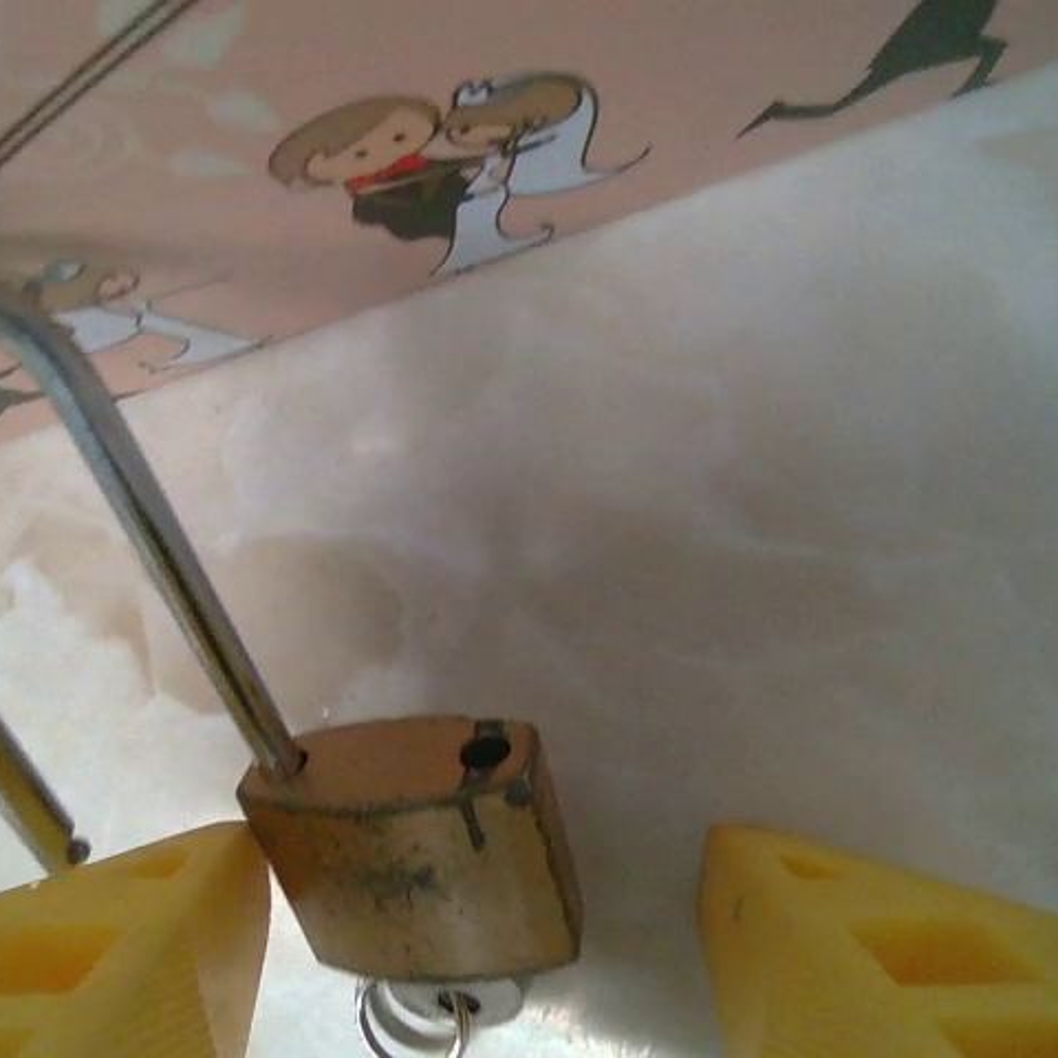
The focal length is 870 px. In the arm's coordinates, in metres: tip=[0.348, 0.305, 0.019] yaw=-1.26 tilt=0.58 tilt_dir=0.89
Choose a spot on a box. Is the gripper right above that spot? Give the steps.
Box: pixel (292, 164)
Spot straight below the gripper: (486, 865)
Offset right in the picture ≈ -0.005 m
Offset up in the picture ≈ 0.064 m
Picture right, in the arm's axes = (cos(yaw), sin(yaw)) = (cos(-1.26), sin(-1.26)) = (0.306, -0.952)
Picture up, in the arm's axes = (-sin(yaw), cos(yaw)) = (0.952, 0.306)
Move = offset right × picture right + offset up × picture up = -0.005 × (0.306, -0.952) + 0.064 × (0.952, 0.306) = (0.059, 0.024) m
Target = tip + move = (0.348, 0.305) + (0.059, 0.024) = (0.407, 0.329) m
Distance to move = √(0.059² + 0.024²) = 0.064 m
Lined up (within 0.02 m)? 0.064 ≥ 0.02, so no
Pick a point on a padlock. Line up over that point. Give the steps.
Padlock: pixel (408, 836)
Spot straight below the gripper: (486, 865)
Offset right in the picture ≈ -0.003 m
Offset up in the picture ≈ 0.007 m
Picture right, in the arm's axes = (cos(yaw), sin(yaw)) = (cos(-1.26), sin(-1.26)) = (0.306, -0.952)
Picture up, in the arm's axes = (-sin(yaw), cos(yaw)) = (0.952, 0.306)
Move = offset right × picture right + offset up × picture up = -0.003 × (0.306, -0.952) + 0.007 × (0.952, 0.306) = (0.006, 0.005) m
Target = tip + move = (0.348, 0.305) + (0.006, 0.005) = (0.354, 0.310) m
Distance to move = √(0.006² + 0.005²) = 0.008 m
Lined up before moving (within 0.02 m)? 0.008 < 0.02, so yes
